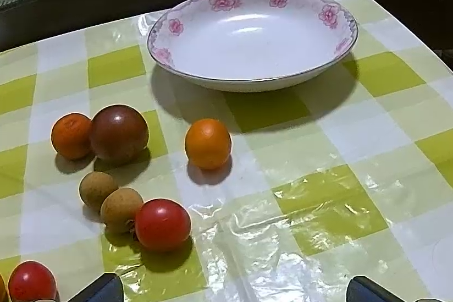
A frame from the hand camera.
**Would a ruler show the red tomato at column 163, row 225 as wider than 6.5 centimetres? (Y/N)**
N.

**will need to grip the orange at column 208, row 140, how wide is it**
About 3.0 centimetres.

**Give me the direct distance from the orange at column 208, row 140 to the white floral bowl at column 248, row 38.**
About 16.0 centimetres.

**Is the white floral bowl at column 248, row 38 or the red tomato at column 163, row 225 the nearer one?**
The red tomato.

